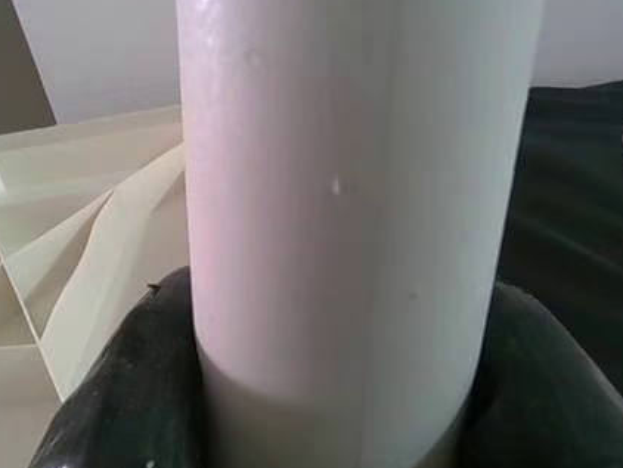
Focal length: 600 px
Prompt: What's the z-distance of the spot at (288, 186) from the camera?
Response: 5.5 centimeters

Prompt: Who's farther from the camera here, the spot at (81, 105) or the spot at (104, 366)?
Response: the spot at (81, 105)

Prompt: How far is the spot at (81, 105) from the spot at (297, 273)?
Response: 62.0 centimeters

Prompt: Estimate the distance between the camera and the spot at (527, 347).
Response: 6.7 centimeters

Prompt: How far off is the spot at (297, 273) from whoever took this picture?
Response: 5.7 centimeters

